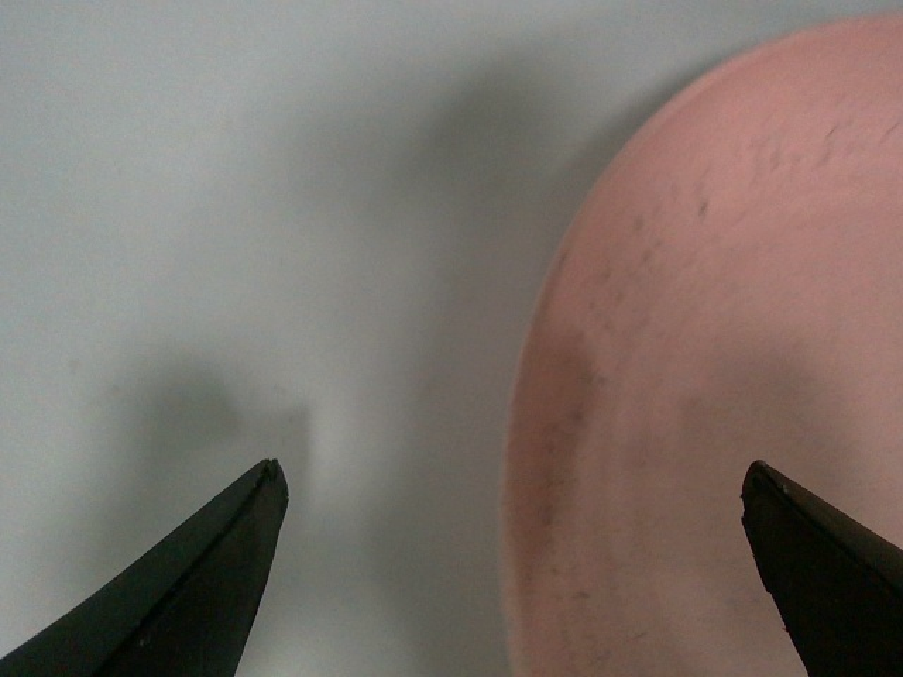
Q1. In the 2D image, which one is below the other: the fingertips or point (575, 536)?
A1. point (575, 536)

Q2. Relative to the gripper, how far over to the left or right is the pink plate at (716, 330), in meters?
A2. 0.054 m right

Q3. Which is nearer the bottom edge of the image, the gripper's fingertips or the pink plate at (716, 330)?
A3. the gripper's fingertips

